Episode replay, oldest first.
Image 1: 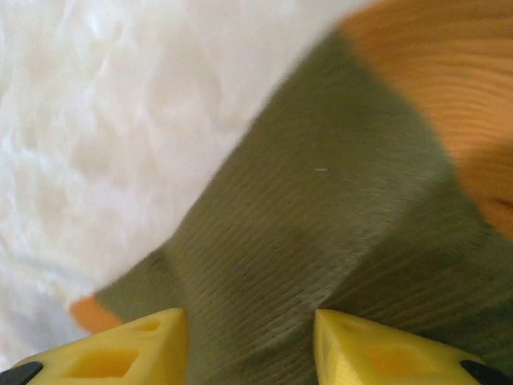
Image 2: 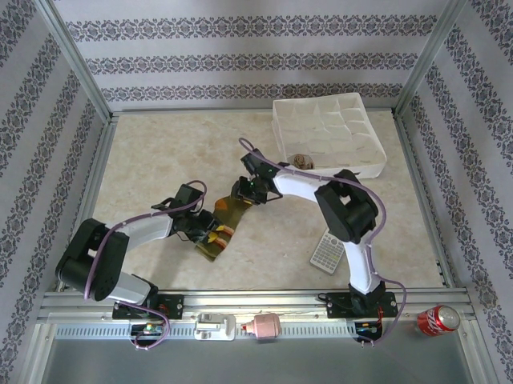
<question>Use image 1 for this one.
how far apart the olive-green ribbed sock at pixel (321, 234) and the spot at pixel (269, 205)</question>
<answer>About 0.6 in.</answer>
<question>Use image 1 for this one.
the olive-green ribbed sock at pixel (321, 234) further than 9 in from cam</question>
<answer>No.</answer>
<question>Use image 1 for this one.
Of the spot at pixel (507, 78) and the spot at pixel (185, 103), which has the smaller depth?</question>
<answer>The spot at pixel (507, 78).</answer>
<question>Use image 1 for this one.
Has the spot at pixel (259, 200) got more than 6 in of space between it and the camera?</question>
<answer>No.</answer>
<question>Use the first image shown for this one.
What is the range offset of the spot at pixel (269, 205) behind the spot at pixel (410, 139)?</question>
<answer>About 0.8 in.</answer>
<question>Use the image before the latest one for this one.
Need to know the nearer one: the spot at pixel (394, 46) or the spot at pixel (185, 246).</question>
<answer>The spot at pixel (394, 46).</answer>
